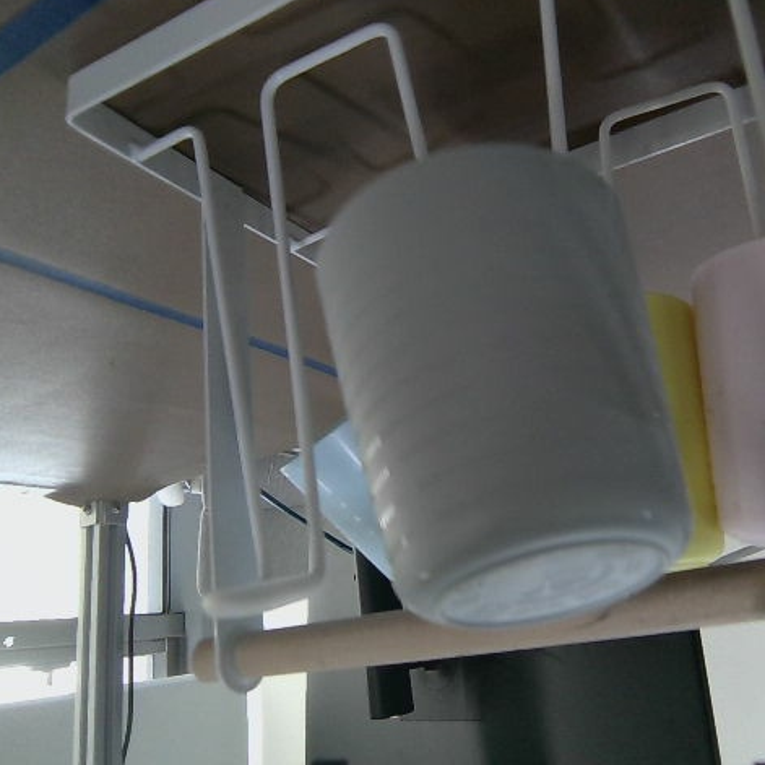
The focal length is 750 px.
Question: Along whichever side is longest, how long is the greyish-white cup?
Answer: Roughly 9.1 centimetres

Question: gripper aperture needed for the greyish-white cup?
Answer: Roughly 5.7 centimetres

